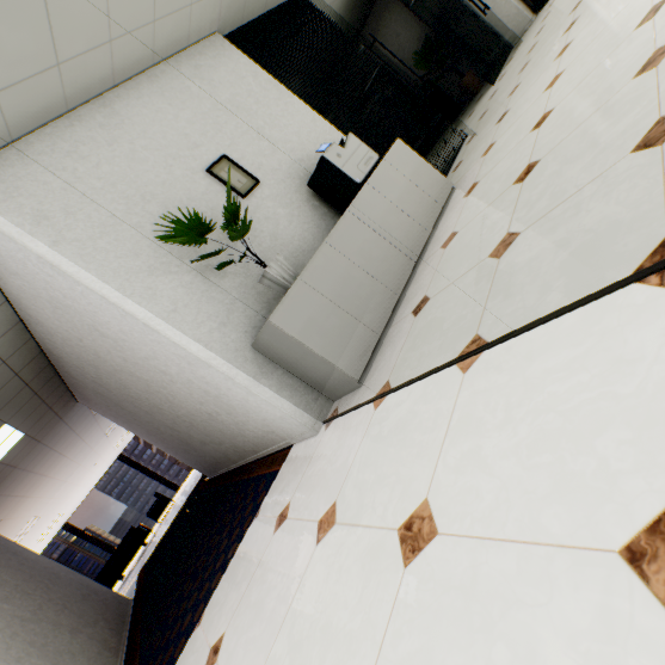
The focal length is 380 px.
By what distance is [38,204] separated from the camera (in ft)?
9.06

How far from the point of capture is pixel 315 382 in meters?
2.96

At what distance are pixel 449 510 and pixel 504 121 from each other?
4222mm

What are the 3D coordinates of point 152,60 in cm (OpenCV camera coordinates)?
(-163, -248, 358)

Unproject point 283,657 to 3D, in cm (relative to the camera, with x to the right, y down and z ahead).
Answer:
(-18, 124, 145)

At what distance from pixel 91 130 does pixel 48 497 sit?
10.9 m

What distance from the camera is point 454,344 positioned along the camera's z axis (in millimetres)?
1800

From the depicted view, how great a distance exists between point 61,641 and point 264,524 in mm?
3003

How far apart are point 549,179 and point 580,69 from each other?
1440 mm

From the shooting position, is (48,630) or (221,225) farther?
(48,630)

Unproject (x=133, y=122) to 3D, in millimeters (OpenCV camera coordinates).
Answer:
(-1685, -1781, 3329)

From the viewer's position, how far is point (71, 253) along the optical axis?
2723 millimetres

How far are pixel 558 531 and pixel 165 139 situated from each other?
3863mm

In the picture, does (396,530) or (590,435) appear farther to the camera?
(396,530)

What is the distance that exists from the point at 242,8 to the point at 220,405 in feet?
14.2

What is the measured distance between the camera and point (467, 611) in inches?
34.5

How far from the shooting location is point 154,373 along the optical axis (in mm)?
3648

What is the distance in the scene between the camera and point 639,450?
75 cm

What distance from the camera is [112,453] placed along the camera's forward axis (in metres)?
15.1

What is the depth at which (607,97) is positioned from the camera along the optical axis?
200 centimetres

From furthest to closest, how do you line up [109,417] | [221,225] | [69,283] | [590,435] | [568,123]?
[109,417] → [221,225] → [69,283] → [568,123] → [590,435]

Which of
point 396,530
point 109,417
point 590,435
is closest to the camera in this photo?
point 590,435

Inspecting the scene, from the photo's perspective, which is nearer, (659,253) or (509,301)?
(659,253)
